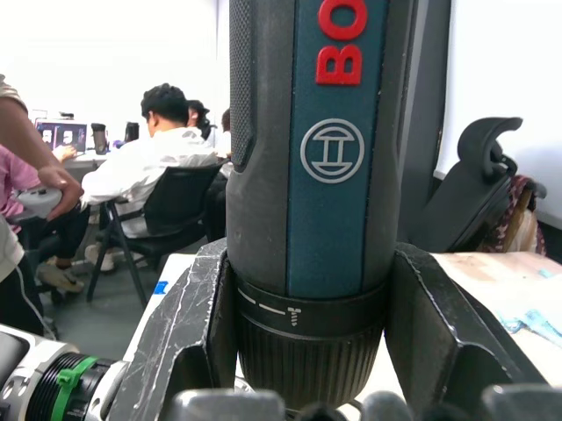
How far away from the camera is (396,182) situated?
69 millimetres

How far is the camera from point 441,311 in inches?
2.40

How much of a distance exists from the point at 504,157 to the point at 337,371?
1008mm

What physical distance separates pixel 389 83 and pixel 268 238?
3.6 centimetres

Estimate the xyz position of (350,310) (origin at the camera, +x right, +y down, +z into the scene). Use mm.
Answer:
(15, 21, 72)

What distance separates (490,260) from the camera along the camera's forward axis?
0.738m

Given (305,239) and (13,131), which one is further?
(13,131)

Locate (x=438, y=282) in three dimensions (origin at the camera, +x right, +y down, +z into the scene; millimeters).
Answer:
(32, 14, 67)

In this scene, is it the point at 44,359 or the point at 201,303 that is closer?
the point at 201,303

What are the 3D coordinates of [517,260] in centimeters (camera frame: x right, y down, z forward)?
(52.5, 10.6, 74.2)

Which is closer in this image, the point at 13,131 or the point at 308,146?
the point at 308,146

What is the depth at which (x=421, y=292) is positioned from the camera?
0.216 ft

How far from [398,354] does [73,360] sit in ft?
0.871

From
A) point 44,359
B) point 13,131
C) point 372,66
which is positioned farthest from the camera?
point 13,131

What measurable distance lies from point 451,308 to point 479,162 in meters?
0.923

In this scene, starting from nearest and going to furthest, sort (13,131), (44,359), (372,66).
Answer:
1. (372,66)
2. (44,359)
3. (13,131)

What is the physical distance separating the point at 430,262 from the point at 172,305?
0.178ft

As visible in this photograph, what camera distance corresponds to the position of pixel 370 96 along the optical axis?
0.200 ft

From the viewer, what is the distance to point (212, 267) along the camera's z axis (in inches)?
2.84

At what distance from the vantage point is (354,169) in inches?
2.49

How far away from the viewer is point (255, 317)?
74 millimetres

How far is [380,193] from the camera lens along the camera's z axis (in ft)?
0.218

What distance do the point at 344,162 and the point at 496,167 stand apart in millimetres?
937
